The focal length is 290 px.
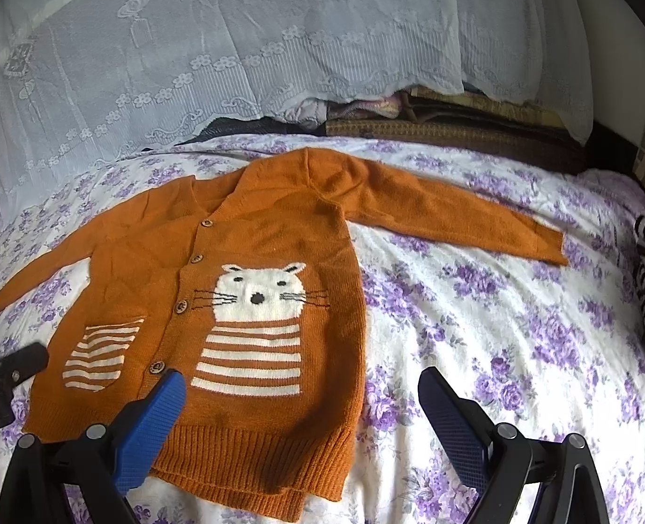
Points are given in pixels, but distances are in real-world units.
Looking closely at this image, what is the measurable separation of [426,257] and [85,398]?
31.3 cm

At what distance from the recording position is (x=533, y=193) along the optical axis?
0.30 metres

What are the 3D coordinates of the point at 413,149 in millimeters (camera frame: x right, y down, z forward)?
(135, -166, 390)

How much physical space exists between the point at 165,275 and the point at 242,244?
0.264ft

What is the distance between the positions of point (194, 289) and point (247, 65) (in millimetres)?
550

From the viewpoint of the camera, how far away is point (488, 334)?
0.616 feet

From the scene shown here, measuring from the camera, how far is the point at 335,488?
0.11 meters

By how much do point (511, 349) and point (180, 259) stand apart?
1.004 feet

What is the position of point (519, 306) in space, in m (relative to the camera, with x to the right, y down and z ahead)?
(0.168, 0.033, 0.203)

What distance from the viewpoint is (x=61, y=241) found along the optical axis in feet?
1.08

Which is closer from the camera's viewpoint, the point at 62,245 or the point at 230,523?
the point at 230,523

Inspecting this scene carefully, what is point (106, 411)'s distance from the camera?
0.13 metres

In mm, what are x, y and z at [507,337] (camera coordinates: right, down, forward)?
(142, 53, 183)

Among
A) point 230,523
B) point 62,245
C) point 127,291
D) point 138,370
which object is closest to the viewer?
point 230,523

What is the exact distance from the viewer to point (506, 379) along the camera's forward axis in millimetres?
157

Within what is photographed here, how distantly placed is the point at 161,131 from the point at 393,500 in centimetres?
80.0

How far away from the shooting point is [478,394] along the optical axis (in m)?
0.15

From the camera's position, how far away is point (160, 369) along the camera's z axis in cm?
16.4

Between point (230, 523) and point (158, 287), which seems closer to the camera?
point (230, 523)

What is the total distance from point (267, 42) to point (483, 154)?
478 millimetres

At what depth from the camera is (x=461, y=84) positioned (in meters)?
0.46

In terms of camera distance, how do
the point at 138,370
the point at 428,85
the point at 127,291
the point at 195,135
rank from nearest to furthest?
the point at 138,370
the point at 127,291
the point at 428,85
the point at 195,135

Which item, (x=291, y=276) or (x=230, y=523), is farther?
(x=291, y=276)
